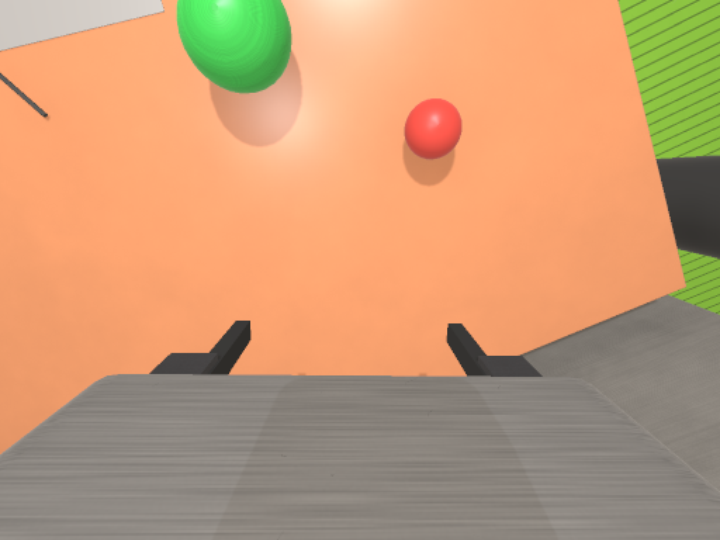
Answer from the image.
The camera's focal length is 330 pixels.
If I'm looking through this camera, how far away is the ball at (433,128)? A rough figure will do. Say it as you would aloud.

Nine inches

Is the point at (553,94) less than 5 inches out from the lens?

No

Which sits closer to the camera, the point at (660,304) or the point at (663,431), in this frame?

The point at (663,431)

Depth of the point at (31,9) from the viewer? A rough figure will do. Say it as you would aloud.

Nine inches

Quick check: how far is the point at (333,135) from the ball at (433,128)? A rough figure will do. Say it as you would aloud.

Three inches

